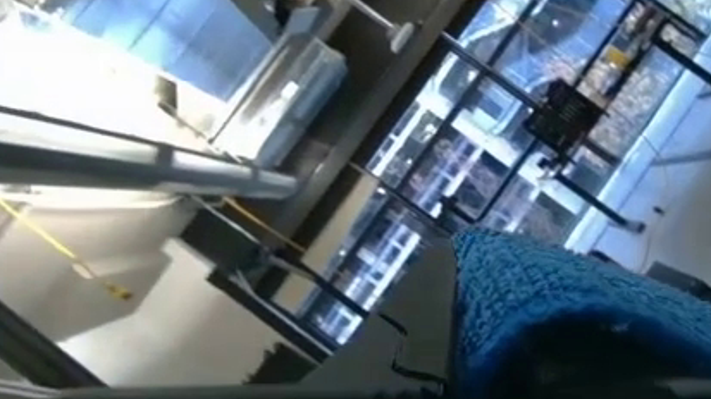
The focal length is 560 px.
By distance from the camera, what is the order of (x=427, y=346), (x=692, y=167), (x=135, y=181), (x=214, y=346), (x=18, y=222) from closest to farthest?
(x=427, y=346)
(x=135, y=181)
(x=18, y=222)
(x=692, y=167)
(x=214, y=346)

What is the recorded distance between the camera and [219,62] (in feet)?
9.728

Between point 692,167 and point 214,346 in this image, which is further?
point 214,346

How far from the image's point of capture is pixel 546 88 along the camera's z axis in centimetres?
441.2

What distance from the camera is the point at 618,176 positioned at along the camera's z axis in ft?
14.581

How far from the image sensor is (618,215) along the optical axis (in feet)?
14.573

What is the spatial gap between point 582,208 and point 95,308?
12.676 feet

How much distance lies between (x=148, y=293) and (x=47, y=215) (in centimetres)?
126.0

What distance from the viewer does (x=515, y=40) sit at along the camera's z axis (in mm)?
4452

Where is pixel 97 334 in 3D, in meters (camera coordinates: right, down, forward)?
(-1.903, 1.000, 4.453)

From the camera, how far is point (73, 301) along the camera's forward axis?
4140mm

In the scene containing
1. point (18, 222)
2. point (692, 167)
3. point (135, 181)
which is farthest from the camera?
point (692, 167)

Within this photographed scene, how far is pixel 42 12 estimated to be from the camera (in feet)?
5.791

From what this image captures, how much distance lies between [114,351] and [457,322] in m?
4.844

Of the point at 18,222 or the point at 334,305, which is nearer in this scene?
the point at 18,222

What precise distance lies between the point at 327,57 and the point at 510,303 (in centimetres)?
450.8

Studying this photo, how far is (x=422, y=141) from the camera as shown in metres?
4.589

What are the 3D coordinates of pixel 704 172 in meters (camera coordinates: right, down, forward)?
(2.506, -0.186, 3.747)

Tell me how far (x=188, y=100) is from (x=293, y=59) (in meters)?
1.005

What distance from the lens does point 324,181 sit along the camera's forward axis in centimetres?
479.4

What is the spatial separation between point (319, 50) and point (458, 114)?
1.235 metres

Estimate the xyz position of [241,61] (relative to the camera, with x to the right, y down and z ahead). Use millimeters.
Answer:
(-621, -773, 3163)

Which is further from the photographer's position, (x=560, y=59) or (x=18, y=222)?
(x=560, y=59)
